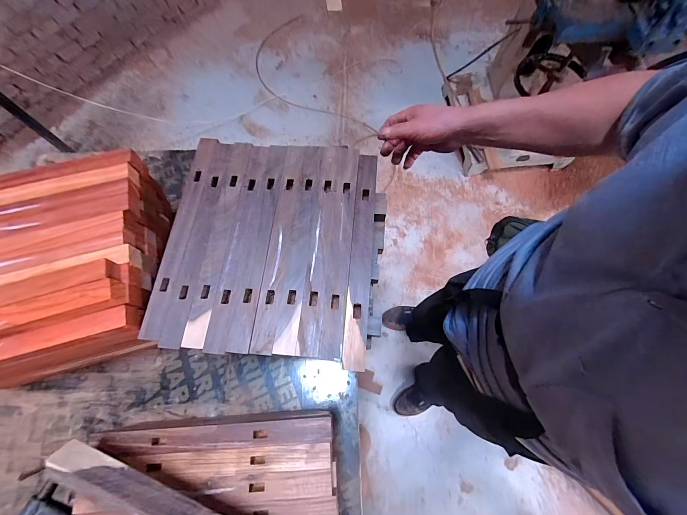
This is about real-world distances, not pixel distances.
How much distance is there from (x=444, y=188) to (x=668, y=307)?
1.46 m

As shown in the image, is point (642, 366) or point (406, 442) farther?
point (406, 442)

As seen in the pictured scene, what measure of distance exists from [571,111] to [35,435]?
99.4 centimetres

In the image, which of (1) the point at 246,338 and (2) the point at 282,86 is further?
(2) the point at 282,86

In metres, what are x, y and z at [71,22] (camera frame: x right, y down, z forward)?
(-1.324, -1.145, 1.485)

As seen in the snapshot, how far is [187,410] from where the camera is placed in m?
0.56

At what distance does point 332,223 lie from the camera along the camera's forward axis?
0.45 m

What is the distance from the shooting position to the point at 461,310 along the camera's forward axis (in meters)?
0.43

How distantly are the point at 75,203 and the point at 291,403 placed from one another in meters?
0.48

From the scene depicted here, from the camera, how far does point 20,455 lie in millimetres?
526

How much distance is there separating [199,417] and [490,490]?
3.682 feet

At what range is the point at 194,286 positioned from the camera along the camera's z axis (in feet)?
1.39

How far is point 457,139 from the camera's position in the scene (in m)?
0.46

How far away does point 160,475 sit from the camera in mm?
397

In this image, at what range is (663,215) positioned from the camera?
7.61 inches

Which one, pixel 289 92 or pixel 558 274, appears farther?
pixel 289 92

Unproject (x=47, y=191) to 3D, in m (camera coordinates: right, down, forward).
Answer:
(-0.460, -0.103, 0.474)

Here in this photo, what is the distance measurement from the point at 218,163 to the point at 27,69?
70.13 inches

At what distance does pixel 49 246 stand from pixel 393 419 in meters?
1.15

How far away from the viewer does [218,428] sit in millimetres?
414

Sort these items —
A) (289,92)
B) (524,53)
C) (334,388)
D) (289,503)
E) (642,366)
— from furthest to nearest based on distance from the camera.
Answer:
(289,92) → (524,53) → (334,388) → (289,503) → (642,366)

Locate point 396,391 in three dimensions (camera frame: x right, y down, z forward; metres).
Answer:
(0.208, 0.530, 1.204)

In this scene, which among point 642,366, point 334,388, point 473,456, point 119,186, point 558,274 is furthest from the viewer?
point 473,456
